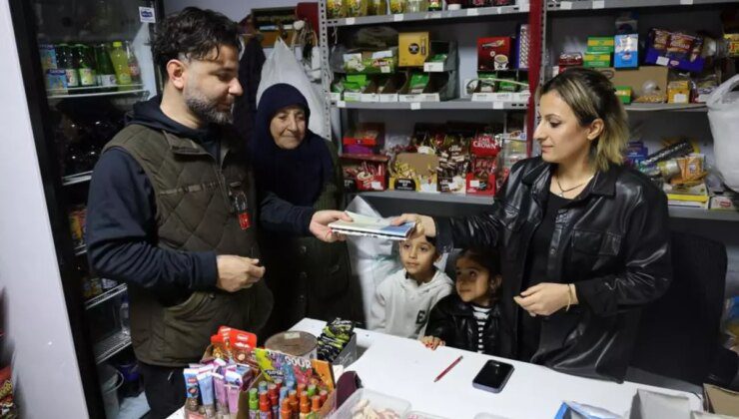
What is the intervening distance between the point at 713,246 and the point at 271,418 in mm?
1735

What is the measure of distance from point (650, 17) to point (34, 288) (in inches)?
125

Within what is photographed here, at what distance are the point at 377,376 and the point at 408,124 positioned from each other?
197 cm

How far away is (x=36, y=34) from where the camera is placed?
216 centimetres

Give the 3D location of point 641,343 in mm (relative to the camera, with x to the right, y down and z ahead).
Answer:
(1145, 565, 2252)

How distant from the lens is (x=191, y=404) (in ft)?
4.40

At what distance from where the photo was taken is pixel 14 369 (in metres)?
2.61

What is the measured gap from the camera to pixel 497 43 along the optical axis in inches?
105

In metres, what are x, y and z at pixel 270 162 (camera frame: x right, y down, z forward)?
(-0.49, -0.23, 2.64)

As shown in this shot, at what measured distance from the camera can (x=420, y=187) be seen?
2.93m

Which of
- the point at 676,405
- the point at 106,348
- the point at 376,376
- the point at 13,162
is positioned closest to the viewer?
the point at 676,405

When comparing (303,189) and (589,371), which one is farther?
(303,189)

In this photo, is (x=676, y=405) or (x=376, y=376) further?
(x=376, y=376)

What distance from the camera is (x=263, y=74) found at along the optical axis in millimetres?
3160

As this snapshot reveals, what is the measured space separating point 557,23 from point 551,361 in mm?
1837

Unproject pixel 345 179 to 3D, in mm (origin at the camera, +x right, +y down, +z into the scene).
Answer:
(-139, -173, 3045)

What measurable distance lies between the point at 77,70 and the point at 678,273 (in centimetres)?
281

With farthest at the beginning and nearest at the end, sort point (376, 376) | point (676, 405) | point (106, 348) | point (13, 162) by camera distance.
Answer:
point (106, 348)
point (13, 162)
point (376, 376)
point (676, 405)

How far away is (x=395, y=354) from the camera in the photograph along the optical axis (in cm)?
170

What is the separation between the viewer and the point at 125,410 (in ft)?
9.75

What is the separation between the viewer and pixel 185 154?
1657 millimetres

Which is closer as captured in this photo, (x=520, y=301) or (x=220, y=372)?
(x=220, y=372)

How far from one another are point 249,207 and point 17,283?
1372 mm
